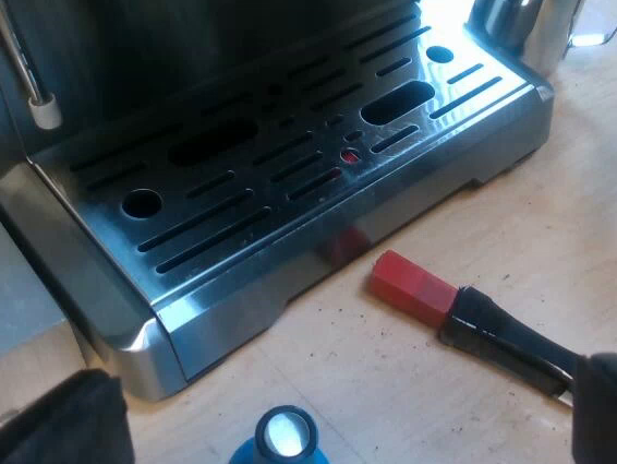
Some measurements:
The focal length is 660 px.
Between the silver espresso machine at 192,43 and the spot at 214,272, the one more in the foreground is the spot at 214,272.
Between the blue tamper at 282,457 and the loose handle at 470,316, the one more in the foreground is the blue tamper.
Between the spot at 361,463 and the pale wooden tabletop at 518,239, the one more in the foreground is the spot at 361,463.
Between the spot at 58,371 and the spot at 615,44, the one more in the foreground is the spot at 58,371.
